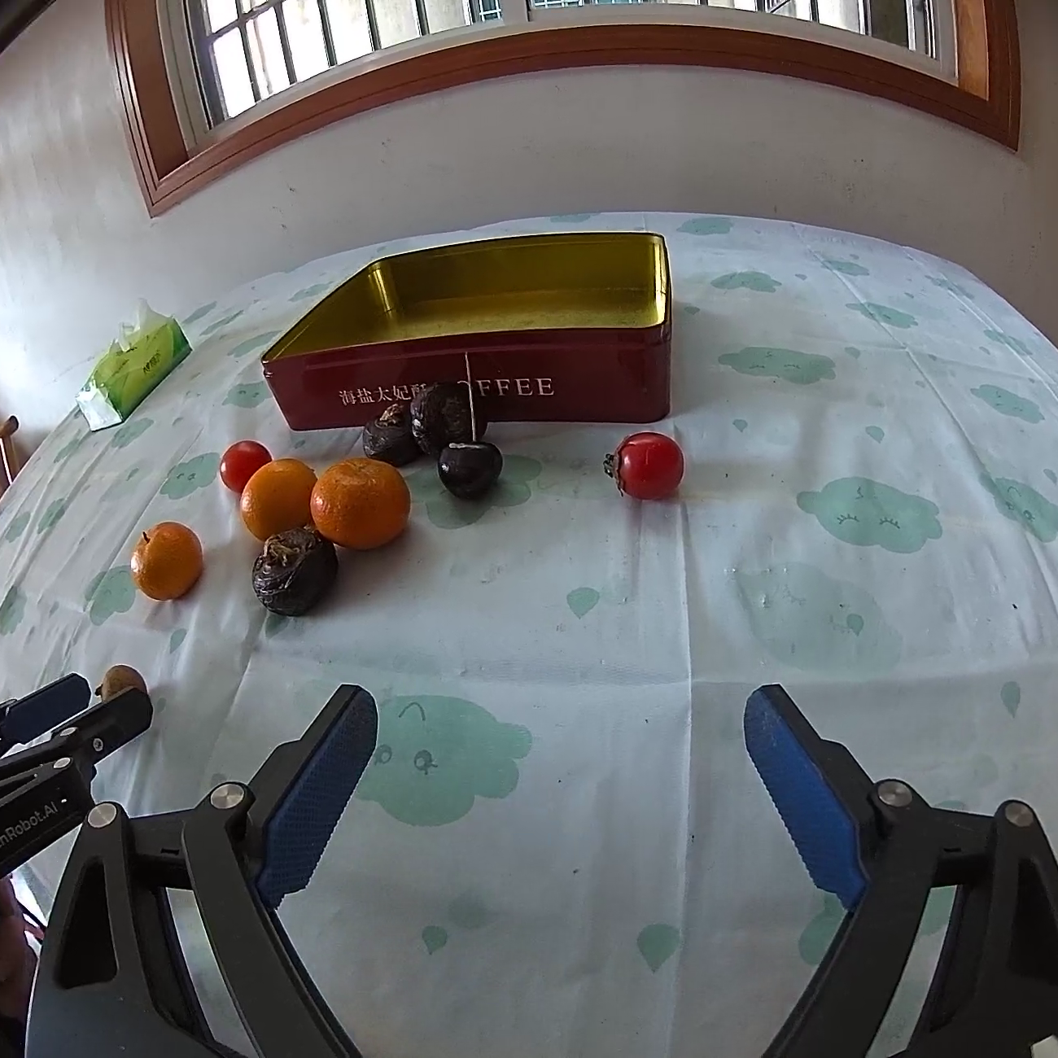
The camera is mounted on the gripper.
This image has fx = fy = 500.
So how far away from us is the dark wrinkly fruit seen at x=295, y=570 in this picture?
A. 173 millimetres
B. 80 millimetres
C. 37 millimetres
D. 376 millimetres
A.
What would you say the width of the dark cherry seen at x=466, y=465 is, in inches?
1.1 inches.
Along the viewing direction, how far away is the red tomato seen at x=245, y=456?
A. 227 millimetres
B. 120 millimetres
A.
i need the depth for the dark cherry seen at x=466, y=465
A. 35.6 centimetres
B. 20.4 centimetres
B.
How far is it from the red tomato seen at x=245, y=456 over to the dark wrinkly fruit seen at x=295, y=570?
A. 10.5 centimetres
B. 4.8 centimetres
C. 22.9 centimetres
A.
